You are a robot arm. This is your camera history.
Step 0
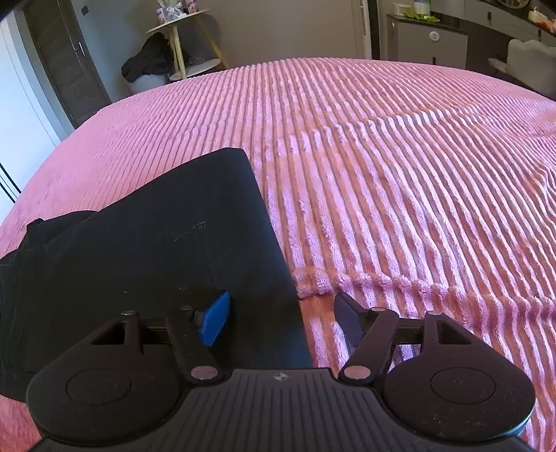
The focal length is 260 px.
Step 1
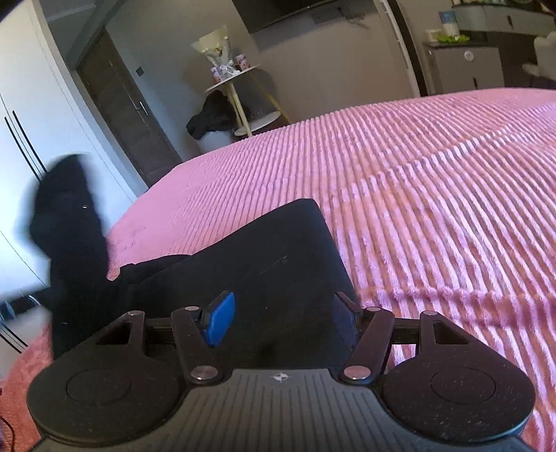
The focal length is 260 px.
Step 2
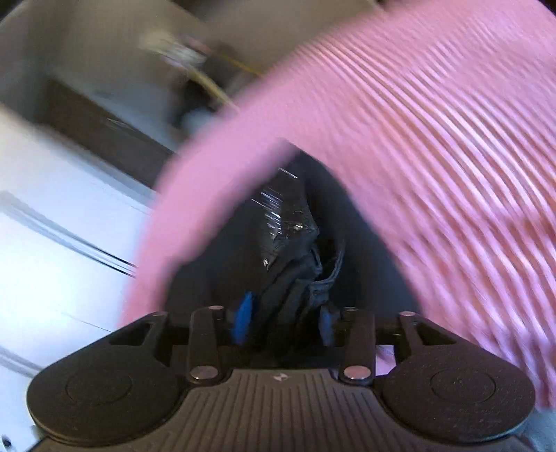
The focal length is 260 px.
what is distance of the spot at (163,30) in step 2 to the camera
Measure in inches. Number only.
50.8

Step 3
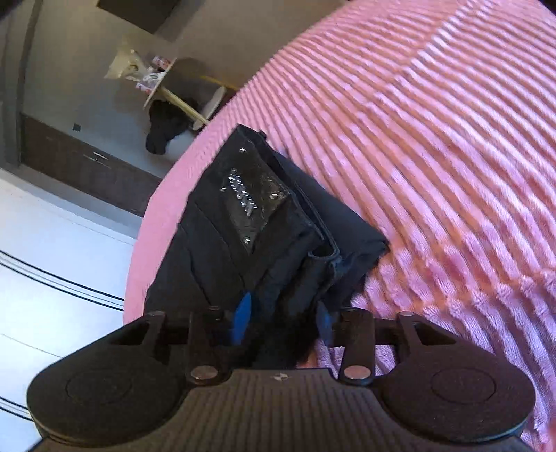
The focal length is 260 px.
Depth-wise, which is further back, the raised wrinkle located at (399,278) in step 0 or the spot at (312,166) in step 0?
spot at (312,166) in step 0

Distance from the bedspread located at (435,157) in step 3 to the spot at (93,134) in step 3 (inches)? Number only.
116.2

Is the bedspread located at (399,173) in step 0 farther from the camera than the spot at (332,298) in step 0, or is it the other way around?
bedspread located at (399,173) in step 0

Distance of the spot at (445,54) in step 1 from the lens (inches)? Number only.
36.2

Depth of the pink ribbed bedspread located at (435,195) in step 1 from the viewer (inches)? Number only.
9.5

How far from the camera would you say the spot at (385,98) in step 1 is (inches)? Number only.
63.3

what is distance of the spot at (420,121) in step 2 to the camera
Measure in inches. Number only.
8.1

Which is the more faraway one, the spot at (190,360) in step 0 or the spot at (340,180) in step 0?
spot at (340,180) in step 0

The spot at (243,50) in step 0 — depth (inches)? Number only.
61.6

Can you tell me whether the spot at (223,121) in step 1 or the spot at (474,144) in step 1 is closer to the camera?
spot at (474,144) in step 1

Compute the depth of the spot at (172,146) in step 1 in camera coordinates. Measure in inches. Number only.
109.0

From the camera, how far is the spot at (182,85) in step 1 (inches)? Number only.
83.7

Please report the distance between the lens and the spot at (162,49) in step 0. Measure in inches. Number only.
56.5

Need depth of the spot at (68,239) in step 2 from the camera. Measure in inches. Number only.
47.3

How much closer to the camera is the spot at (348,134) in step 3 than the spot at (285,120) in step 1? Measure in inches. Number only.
69.0

